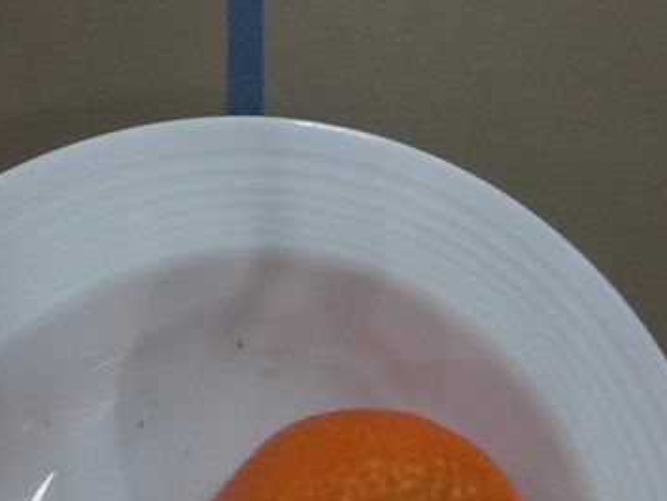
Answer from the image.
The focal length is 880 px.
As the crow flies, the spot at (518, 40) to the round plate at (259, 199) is 116 mm.
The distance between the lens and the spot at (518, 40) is 279 mm.
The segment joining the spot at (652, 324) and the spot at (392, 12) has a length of 124 mm.
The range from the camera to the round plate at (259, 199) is 211 mm.
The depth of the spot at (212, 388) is 224 mm.
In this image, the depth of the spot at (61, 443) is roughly 214 mm.
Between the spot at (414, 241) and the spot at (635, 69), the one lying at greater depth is the spot at (635, 69).
